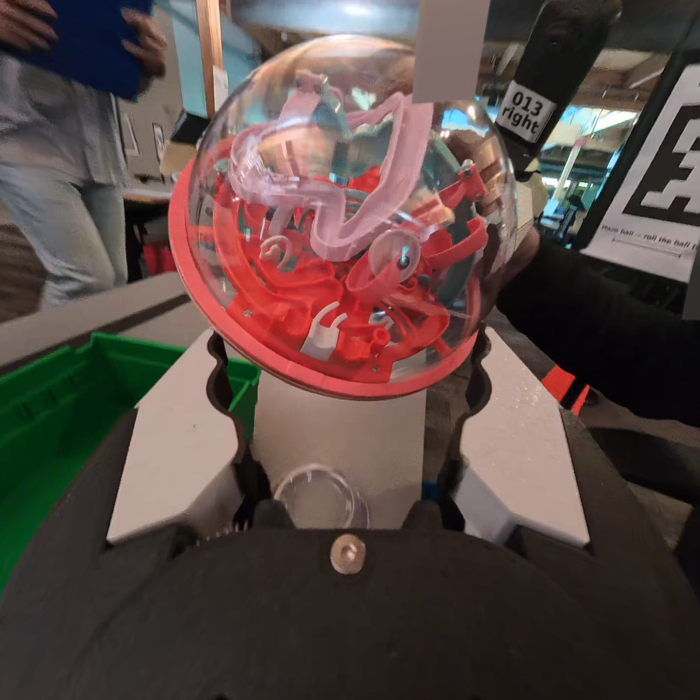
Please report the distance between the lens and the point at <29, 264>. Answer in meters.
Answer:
2.575 meters
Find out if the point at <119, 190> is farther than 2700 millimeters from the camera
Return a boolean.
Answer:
False
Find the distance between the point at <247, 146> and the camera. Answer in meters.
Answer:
0.100 meters
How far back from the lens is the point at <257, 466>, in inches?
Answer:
13.3 inches
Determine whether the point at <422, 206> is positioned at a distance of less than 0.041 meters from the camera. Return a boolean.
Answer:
False
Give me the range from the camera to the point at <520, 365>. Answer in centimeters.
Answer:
10.0 centimeters
